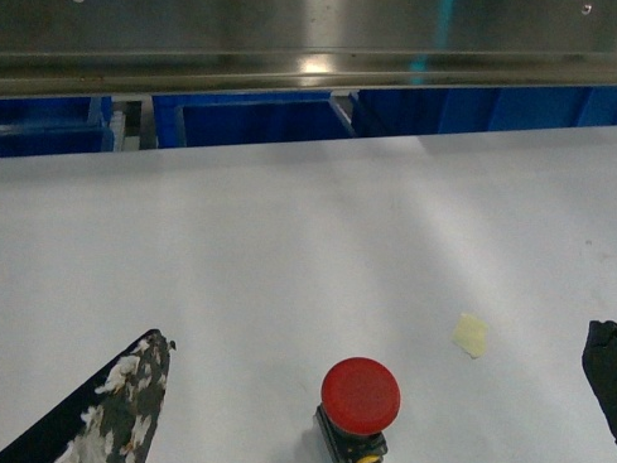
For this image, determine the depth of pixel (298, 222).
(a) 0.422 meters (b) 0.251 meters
(a)
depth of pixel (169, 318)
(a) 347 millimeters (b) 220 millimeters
(a)
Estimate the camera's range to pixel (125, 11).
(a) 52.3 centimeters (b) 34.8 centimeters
(b)
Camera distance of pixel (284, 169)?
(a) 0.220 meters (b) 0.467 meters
(b)
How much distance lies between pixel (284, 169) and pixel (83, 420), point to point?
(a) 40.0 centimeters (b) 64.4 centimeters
(a)
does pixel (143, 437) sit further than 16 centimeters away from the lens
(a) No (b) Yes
(a)
